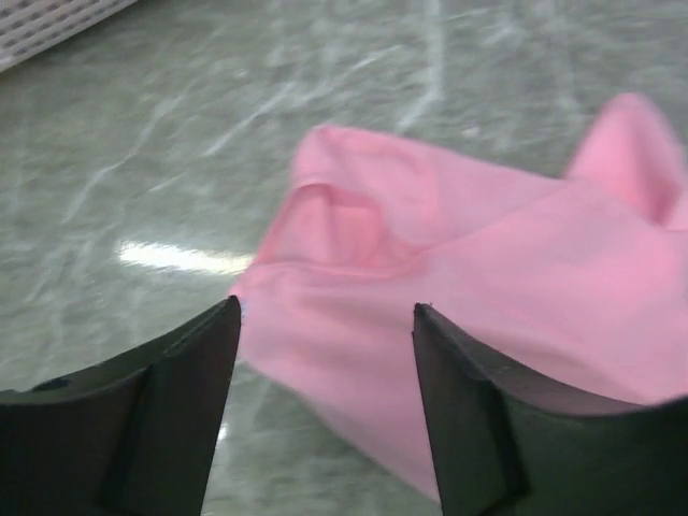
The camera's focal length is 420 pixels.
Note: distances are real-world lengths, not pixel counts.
Q: Point (129, 263) and point (201, 247): distance?
A: 48 millimetres
Q: How far is point (129, 263) from me, looking through this camera?
A: 278 millimetres
Q: Work out how far point (173, 113) is from point (608, 149).
A: 319 millimetres
Q: the depth at point (99, 231)?
A: 278 millimetres
Q: Depth reading at point (502, 344)?
A: 246 millimetres
